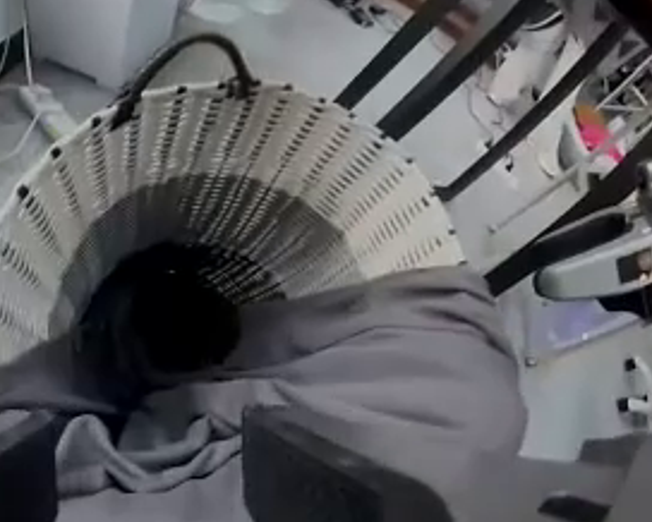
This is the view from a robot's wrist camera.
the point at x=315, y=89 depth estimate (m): 1.108
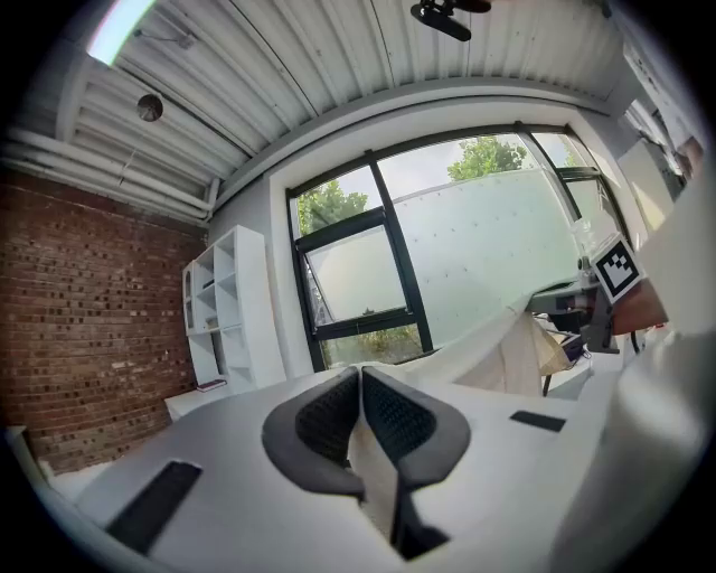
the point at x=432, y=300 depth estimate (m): 1.197
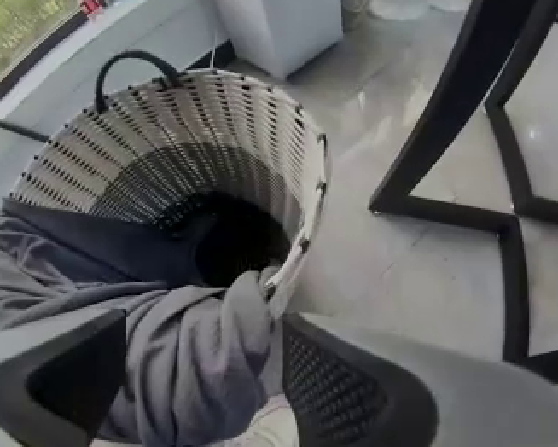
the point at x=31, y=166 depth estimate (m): 0.273
